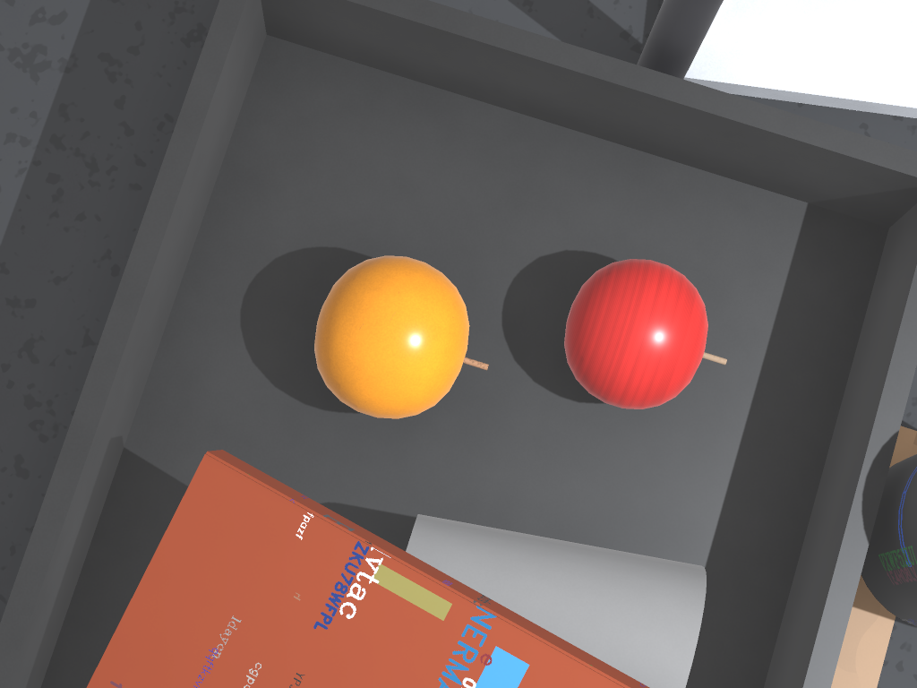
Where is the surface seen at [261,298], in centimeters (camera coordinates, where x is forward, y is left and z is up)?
(79.4, 8.3, 1.9)

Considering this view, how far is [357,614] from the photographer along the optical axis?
2.229 ft

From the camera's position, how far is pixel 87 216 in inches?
31.51

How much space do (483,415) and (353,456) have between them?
0.186ft

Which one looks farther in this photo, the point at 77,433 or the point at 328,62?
the point at 328,62

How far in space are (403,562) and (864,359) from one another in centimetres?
22.3

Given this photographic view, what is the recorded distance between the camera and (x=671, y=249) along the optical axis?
806mm

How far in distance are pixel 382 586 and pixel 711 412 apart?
7.31 inches

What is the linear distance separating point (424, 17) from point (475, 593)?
227mm

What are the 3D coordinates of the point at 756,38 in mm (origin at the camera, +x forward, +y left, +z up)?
(814, -128, 131)

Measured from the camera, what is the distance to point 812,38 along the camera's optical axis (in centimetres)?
81.5

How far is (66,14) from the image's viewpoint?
816 millimetres

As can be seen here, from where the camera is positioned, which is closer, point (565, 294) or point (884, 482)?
point (884, 482)

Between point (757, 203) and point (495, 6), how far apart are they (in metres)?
0.14

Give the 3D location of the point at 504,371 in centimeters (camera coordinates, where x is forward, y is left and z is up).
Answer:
(79.3, -1.9, -1.1)

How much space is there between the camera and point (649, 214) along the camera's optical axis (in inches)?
31.81

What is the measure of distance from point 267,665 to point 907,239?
0.31 metres

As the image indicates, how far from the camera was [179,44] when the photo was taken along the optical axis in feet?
2.68

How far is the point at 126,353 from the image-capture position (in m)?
0.72

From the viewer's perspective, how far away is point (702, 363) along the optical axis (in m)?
0.80

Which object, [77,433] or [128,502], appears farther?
[128,502]
